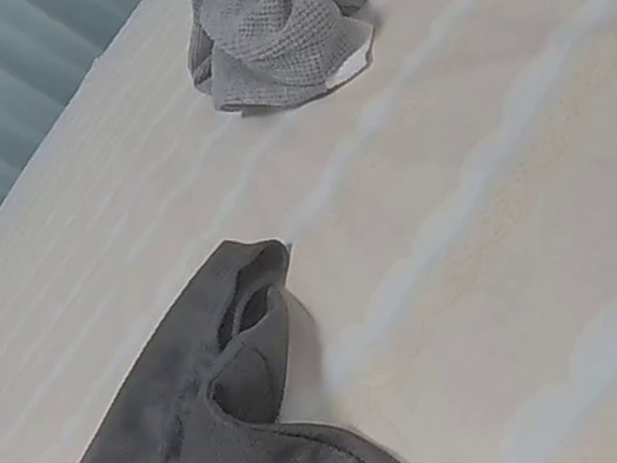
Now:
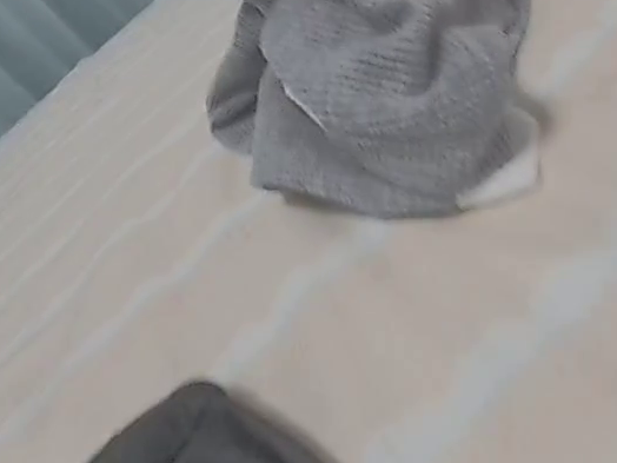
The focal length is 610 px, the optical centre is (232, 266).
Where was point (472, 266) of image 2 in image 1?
[333, 118]
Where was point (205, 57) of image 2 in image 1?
[184, 35]
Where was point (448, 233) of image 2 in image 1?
[322, 105]
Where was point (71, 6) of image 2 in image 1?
[74, 14]
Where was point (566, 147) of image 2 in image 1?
[384, 37]
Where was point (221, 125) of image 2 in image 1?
[200, 79]
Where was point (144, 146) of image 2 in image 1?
[155, 111]
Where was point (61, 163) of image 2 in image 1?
[97, 143]
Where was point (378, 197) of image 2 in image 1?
[281, 94]
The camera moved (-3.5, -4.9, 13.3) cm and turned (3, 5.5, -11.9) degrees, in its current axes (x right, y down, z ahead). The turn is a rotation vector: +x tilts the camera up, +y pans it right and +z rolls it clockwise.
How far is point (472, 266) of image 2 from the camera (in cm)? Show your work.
Match in image 1: (333, 118)
Lens distortion: too large to triangulate
Depth by eye: about 16.7 cm
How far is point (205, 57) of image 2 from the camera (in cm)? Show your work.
Match in image 1: (184, 35)
Lens distortion: too large to triangulate
Depth by eye: about 48.8 cm
